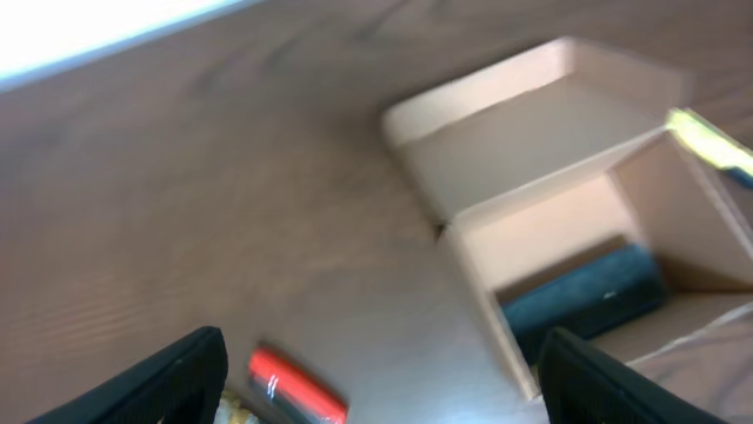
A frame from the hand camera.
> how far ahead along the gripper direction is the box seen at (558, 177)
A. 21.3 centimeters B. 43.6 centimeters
A. 21.3 centimeters
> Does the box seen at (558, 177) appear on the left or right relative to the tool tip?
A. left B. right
B. right
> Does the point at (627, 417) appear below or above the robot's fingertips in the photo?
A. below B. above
A. below
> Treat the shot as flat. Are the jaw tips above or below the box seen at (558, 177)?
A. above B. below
B. below
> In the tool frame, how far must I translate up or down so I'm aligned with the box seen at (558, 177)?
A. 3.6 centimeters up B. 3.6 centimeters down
B. 3.6 centimeters down
